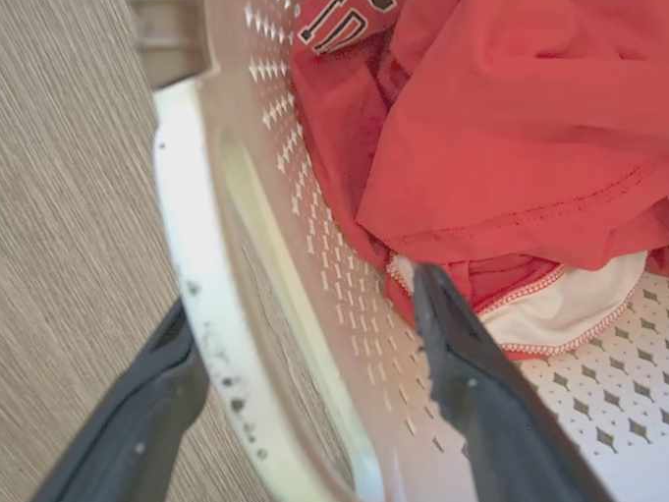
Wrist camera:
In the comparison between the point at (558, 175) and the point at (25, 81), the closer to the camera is the point at (558, 175).
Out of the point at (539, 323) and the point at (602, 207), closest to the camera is the point at (602, 207).
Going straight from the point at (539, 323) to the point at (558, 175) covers 6.4 cm.
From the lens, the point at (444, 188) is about 14.7 cm away.
